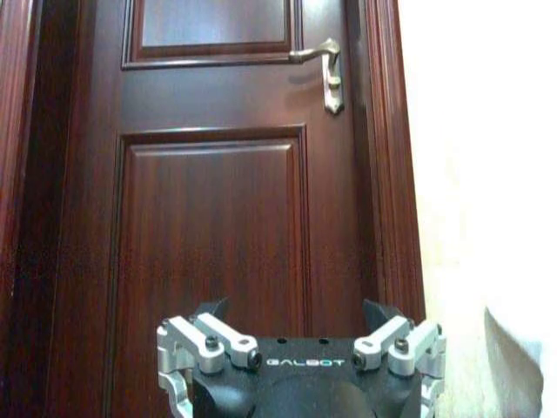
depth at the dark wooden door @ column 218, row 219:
640 mm.
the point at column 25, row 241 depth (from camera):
546 mm.
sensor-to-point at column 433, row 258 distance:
530 mm.
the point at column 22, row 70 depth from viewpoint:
567 mm.
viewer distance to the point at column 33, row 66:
579 mm.
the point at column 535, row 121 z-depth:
572 mm.
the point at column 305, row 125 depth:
669 mm.
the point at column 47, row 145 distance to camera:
599 mm.
